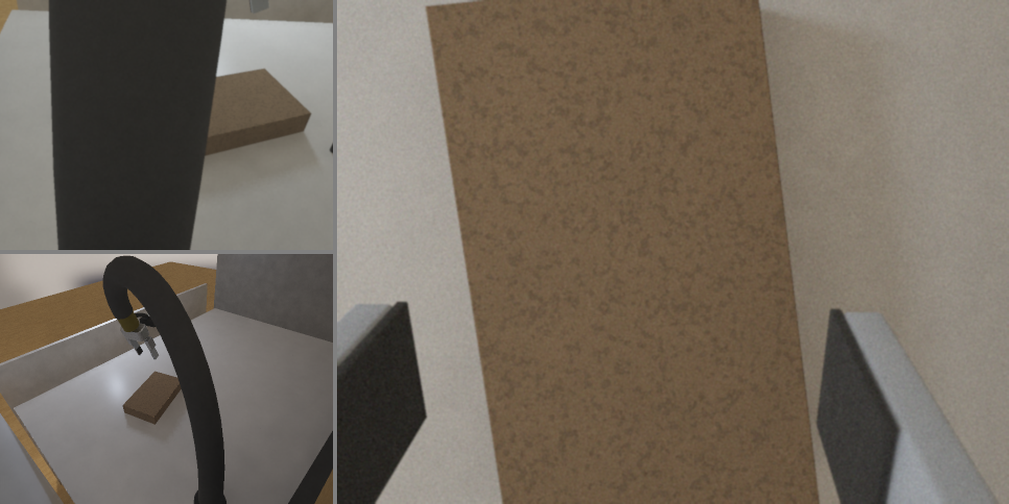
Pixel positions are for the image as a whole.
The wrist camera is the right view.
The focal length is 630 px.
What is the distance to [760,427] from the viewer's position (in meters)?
0.299

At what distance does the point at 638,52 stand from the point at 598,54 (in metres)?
0.017

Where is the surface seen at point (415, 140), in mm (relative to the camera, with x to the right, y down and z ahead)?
(-130, -57, 320)

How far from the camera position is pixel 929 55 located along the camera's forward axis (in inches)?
13.44

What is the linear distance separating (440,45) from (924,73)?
0.247m

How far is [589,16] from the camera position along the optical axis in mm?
282

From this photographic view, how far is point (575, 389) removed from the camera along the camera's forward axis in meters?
0.290

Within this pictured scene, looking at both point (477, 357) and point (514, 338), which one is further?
point (477, 357)

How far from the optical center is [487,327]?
0.935ft

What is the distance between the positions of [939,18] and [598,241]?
0.726 feet

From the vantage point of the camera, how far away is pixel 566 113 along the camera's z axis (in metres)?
0.283

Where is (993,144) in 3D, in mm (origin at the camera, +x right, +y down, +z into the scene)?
(176, -59, 348)

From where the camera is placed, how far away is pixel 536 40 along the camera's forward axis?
280mm

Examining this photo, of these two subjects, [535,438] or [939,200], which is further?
[939,200]

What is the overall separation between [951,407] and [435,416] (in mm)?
281

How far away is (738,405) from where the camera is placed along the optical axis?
0.976 feet

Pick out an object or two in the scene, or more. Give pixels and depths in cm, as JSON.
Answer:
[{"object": "box", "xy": [626, 250], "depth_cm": 28.9}]

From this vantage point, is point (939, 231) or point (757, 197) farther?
point (939, 231)
